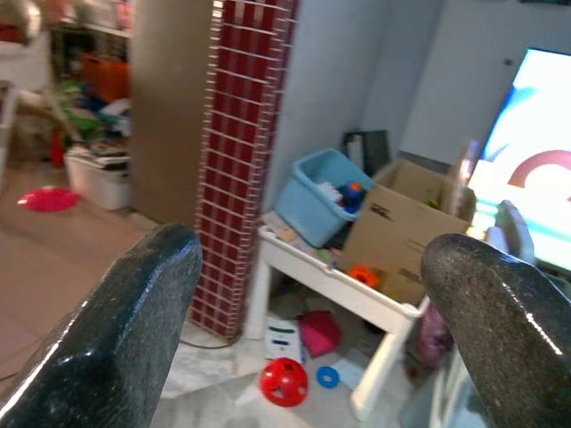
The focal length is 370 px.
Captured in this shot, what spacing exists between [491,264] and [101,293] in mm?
79

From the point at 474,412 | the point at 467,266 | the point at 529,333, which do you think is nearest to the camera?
the point at 529,333

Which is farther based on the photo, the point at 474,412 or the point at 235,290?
the point at 235,290

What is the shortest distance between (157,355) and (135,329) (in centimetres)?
1.3

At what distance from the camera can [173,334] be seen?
8.2 centimetres

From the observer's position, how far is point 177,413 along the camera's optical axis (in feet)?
3.12

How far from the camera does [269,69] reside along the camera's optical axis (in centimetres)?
83.0

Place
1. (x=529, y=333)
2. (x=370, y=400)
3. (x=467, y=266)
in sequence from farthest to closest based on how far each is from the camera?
(x=370, y=400), (x=467, y=266), (x=529, y=333)

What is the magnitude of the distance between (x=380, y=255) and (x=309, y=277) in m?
0.20

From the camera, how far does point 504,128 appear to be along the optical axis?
1.25m

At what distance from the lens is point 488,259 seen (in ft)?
0.26

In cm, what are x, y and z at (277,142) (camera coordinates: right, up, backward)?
(-3.5, 20.0, -99.8)

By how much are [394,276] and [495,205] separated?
613mm

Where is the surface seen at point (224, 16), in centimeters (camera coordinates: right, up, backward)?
(-15.4, 46.1, -83.5)

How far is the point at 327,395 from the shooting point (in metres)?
1.07

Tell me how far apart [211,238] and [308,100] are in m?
0.50

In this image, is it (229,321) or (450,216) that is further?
(229,321)

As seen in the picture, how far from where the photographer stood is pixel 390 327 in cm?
89.8

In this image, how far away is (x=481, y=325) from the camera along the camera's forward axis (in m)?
0.08

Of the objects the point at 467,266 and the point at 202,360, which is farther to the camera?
the point at 202,360

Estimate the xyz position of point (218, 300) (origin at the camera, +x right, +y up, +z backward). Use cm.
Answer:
(-22.4, -26.7, -111.9)

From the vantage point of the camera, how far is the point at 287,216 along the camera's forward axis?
3.613ft
